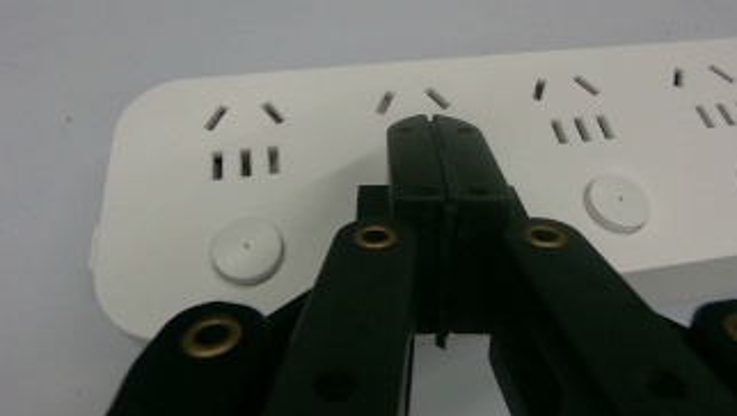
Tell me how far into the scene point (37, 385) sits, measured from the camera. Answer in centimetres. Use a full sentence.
From the viewpoint of this photo, point (37, 385) is 12.5 centimeters away.
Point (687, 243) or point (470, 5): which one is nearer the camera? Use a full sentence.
Between point (470, 5) and point (687, 243), the nearer to the camera turns out to be point (687, 243).
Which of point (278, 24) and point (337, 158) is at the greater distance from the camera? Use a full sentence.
In this photo, of point (278, 24) and point (337, 158), the more distant one is point (278, 24).
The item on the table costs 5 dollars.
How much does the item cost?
5 dollars.
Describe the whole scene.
A white power strip with several sockets and round buttons lies on a plain, pale surface. A black gripper with brass-colored rings at its joints reaches over it, with its jaws closed and hiding part of the strip.
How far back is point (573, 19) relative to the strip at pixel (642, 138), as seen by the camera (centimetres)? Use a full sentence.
From the camera, point (573, 19) is more distant than the strip at pixel (642, 138) by 6.8 centimeters.
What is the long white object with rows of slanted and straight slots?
A power strip.
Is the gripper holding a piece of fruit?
No, there is no fruit in the gripper.
